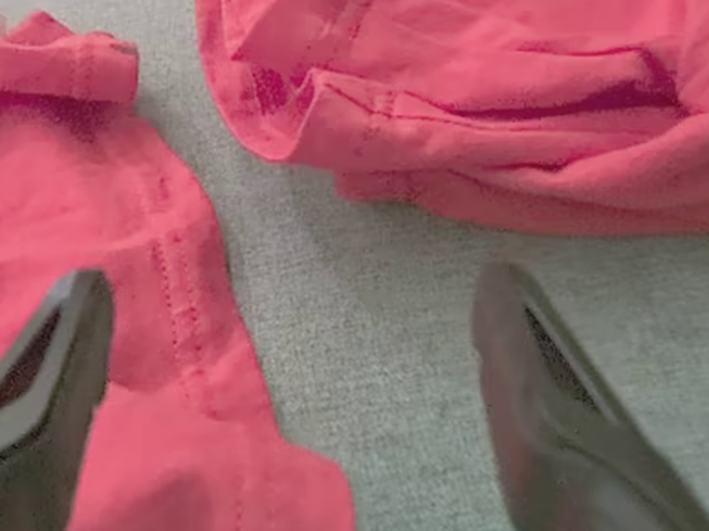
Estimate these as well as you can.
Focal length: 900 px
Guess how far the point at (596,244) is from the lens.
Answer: The depth is 213 millimeters.
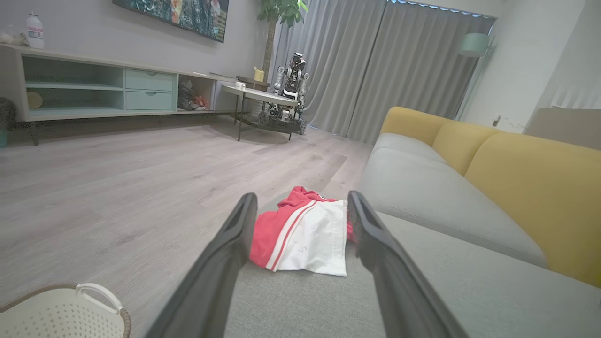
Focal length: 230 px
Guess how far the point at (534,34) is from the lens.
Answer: The depth is 1628 millimeters.
